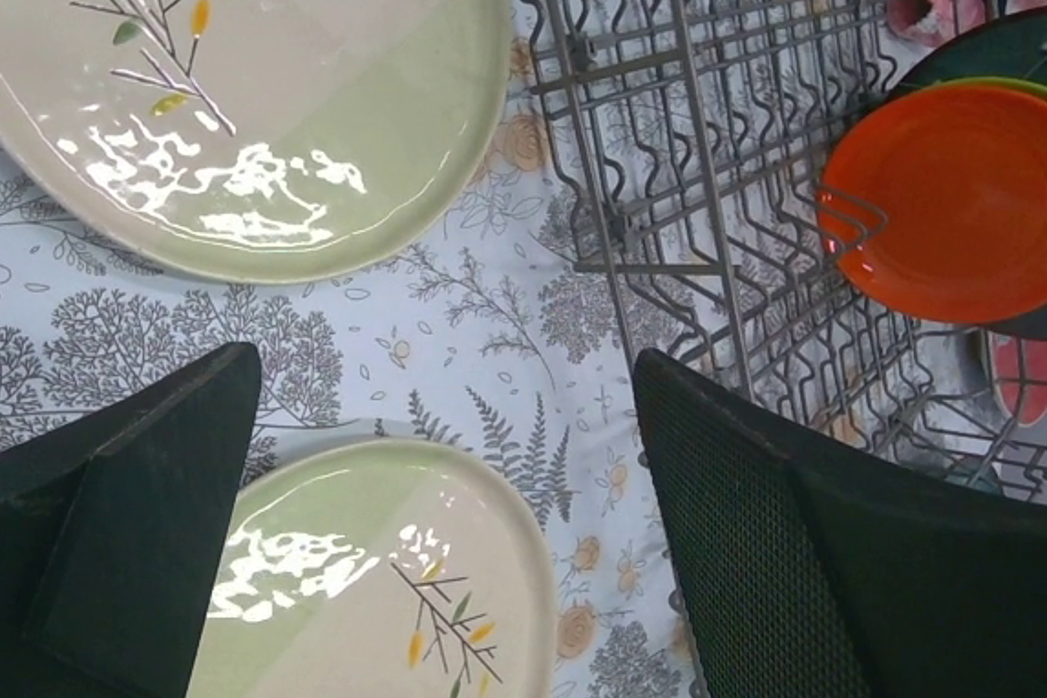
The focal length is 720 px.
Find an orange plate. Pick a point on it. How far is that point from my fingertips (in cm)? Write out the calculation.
Where the fingertips would meet: pixel (441, 362), depth ≈ 14.9 cm
Orange plate: pixel (951, 158), depth ≈ 43.6 cm
Ahead = object depth - fingertip depth = 43.6 - 14.9 = 28.7 cm
Right of the fingertips ≈ 31.1 cm
Down from the fingertips ≈ -9.0 cm
Total distance = √(ahead² + right² + down²) = √(28.7² + 31.1² + (-9.0)²) = 43.3 cm
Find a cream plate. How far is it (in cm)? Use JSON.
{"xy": [232, 39], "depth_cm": 25.5}
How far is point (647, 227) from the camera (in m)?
0.38
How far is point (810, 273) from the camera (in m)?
0.47
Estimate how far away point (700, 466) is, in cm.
10.8
